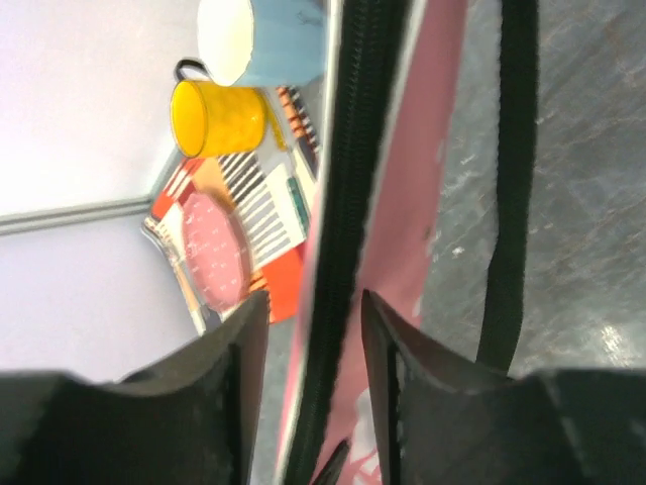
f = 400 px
Am I to the right of the black strap @ <503, 327>, meaning I should slide left? Answer: no
Am I to the right of the yellow mug, meaning I should slide left? Answer: yes
Am I to the right of the zipper @ <373, 25>, meaning I should slide left? Answer: no
Am I to the right of the bag @ <394, 51>, meaning I should slide left? Answer: no
Along the approach direction, how far is the yellow mug past the fingertips? Answer: approx. 30.4 centimeters
Approach-axis distance from fingertips to the bag @ <394, 51>, please. Answer: approx. 2.3 centimeters
